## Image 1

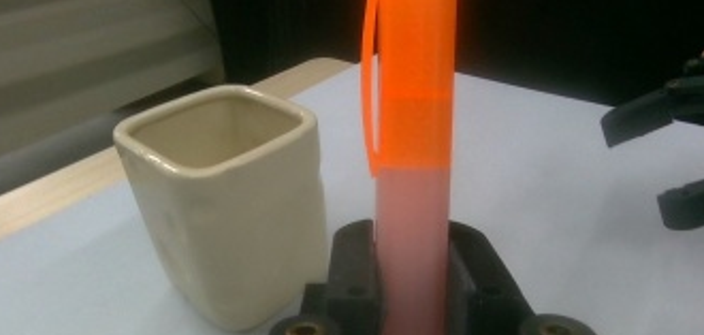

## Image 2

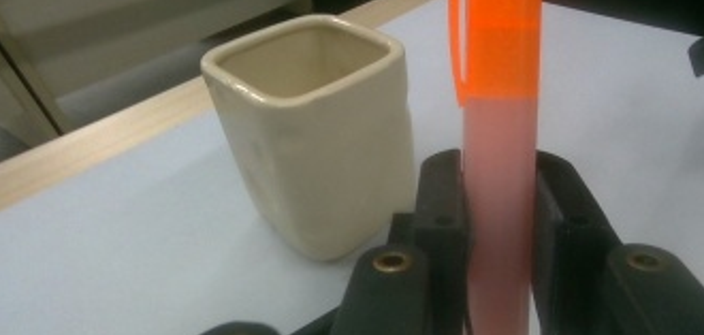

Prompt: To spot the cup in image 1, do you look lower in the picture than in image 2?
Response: Yes

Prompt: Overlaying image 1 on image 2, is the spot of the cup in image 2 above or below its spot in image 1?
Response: Above

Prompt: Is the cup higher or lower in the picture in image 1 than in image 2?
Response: Lower

